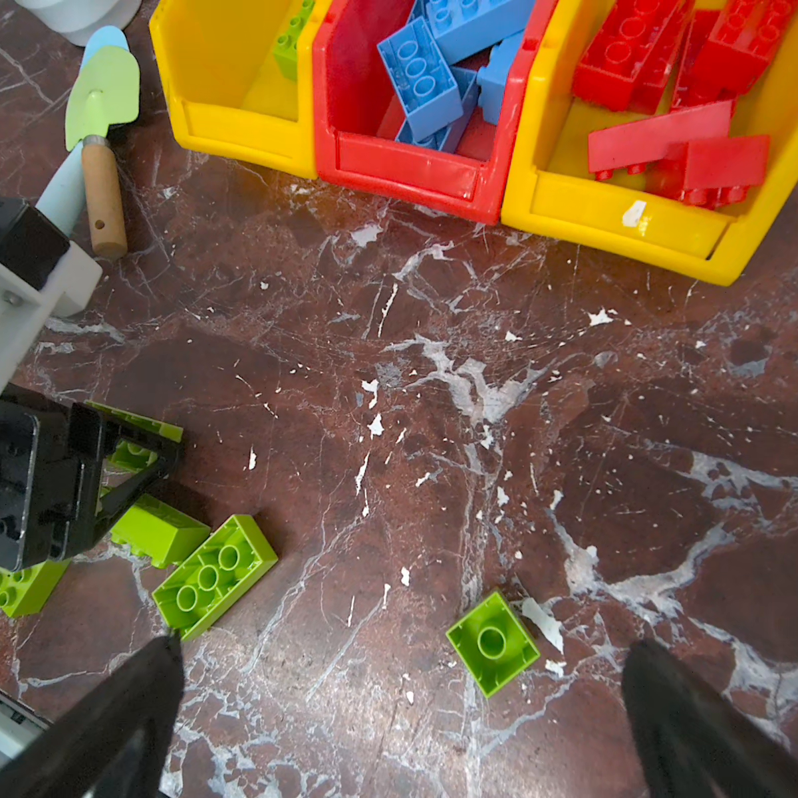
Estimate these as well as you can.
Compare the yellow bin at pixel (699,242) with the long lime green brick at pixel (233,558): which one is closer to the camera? yellow bin
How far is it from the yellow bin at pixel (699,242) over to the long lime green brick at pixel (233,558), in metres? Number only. 0.290
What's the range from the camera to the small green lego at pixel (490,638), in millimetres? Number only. 218
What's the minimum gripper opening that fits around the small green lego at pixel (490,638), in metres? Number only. 0.033
